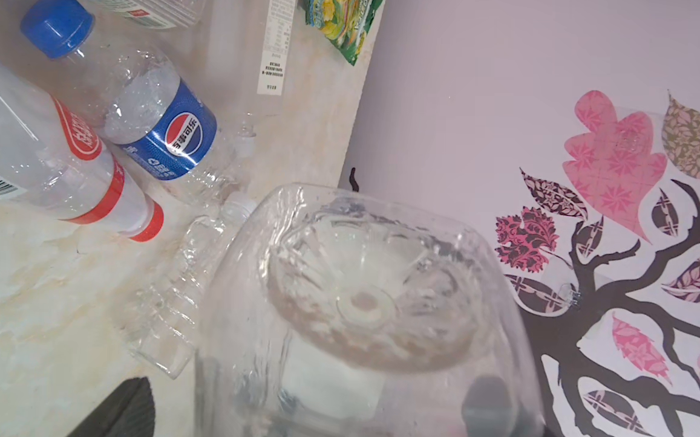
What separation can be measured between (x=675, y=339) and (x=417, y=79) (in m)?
0.459

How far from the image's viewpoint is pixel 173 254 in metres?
0.349

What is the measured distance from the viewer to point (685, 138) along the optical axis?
0.542 m

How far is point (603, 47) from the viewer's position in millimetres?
563

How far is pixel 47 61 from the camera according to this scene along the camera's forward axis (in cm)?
20.5

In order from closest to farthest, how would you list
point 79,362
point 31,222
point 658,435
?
point 31,222 → point 79,362 → point 658,435

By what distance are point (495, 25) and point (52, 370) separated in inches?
25.75

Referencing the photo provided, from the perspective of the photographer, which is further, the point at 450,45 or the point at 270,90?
the point at 450,45

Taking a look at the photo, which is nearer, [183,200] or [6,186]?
[6,186]

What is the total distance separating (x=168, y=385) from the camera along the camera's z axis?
1.319 feet

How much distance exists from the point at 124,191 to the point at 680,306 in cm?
63.7

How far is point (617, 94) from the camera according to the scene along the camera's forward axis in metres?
0.562

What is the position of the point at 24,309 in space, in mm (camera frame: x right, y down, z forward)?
(-206, 54, 241)

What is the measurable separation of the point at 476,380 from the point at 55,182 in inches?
7.93

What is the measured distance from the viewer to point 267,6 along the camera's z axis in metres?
0.275

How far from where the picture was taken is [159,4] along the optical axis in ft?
0.649

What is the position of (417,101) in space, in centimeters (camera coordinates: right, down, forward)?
(10.5, -17.9, 65.5)

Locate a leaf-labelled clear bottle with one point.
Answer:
[362,328]
